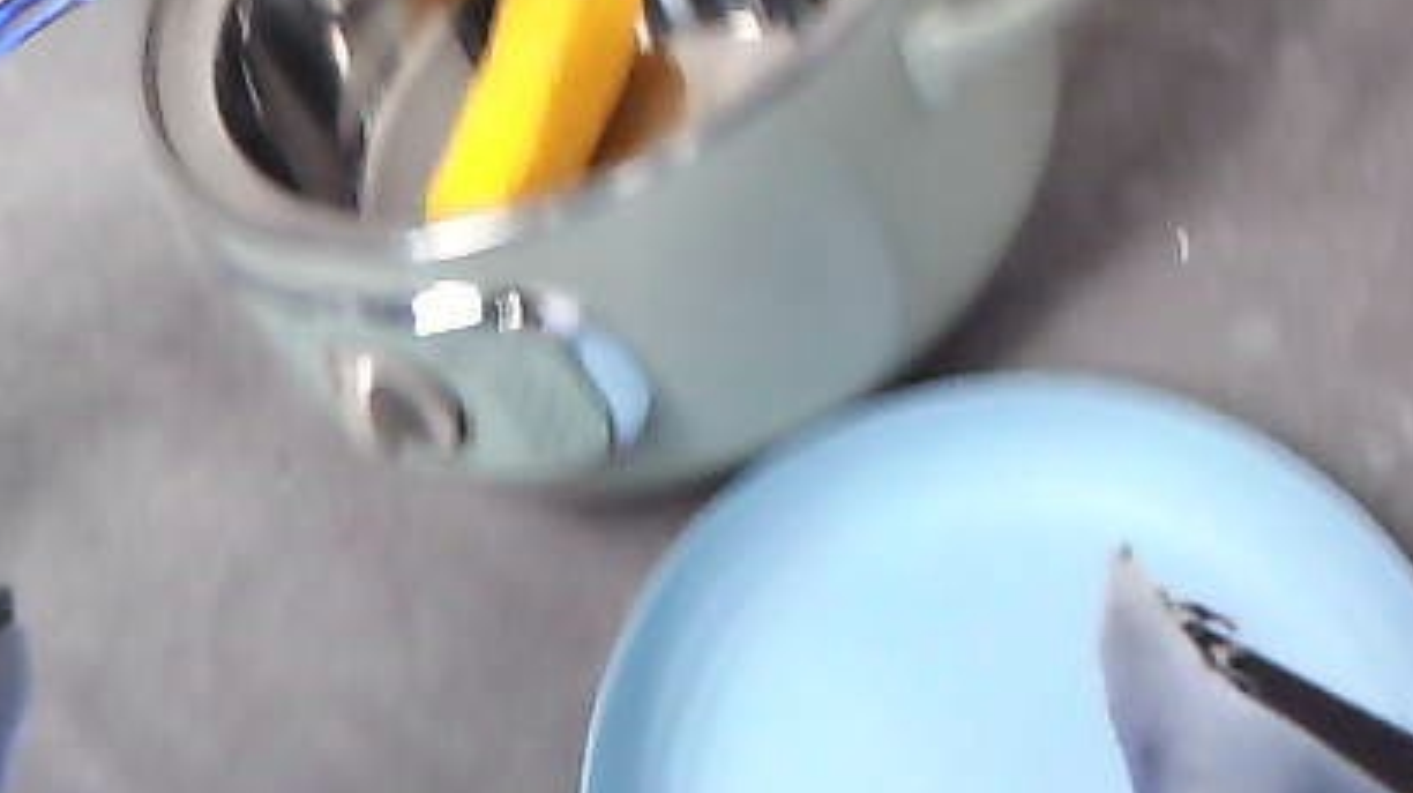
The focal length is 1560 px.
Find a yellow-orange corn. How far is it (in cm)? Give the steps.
Location: (535, 74)
Endpoints: (483, 54), (623, 105)
Apparent span = √((623 − 483)² + (105 − 54)²) = 149 px
Actual span ≈ 4.4 cm
Distance from the camera = focal length × actual span / apparent span = 1560 × 4.4 / 149 = 46.1 cm
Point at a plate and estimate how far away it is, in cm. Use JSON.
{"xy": [1002, 787], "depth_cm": 36.5}
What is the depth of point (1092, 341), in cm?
42.6
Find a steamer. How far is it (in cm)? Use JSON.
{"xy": [829, 244], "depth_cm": 37.1}
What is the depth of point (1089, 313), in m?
0.431
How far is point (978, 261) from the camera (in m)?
0.412
